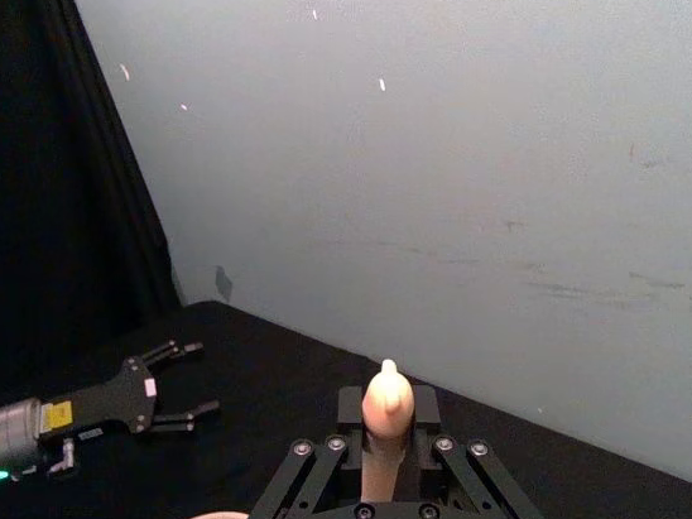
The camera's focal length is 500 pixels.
1. quick q: the surface at (208, 123) farther from cam than the surface at (166, 177)?
No
2. How far is the surface at (533, 356) from me, looking through this camera? (Unit: metres) No need to be exact. Reply in plain English.
Roughly 0.49 m from the viewpoint.
3. I need the depth offset of the surface at (476, 347) relative to the surface at (552, 346), please. (Unit: metres) No need to be exact. Reply in plain English.
Roughly 0.07 m.
